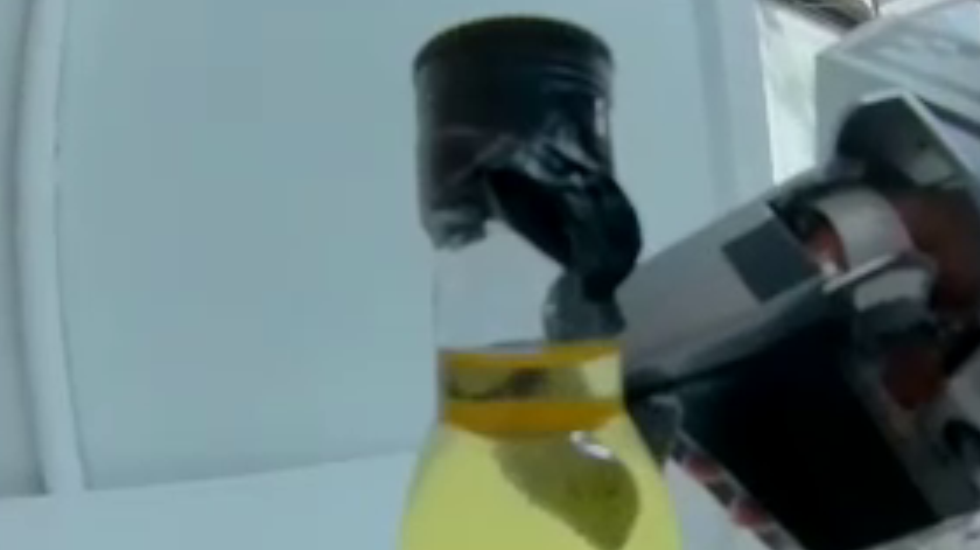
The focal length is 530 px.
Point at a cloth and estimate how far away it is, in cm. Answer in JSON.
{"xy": [565, 201], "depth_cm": 8.6}
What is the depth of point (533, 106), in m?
0.085
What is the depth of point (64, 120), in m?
0.429
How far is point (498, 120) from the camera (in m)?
0.085
